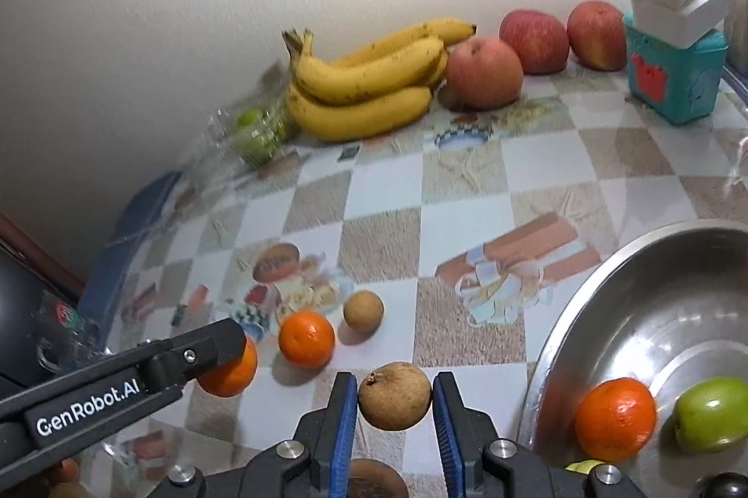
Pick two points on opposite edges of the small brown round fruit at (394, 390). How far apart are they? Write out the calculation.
Physical span ≈ 2.4 cm
Endpoints: (394, 362), (394, 430)
Apparent span = 430 - 362 = 68 px
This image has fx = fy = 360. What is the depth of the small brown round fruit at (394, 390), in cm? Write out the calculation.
Depth = focal length * physical span / apparent span = 360 * 2.4 / 68 = 12.7 cm
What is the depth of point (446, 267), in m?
0.228
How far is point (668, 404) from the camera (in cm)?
13.5
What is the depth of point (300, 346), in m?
0.209
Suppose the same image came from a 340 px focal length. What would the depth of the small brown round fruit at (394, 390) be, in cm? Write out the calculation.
Depth = focal length * physical span / apparent span = 340 * 2.4 / 68 = 12.0 cm
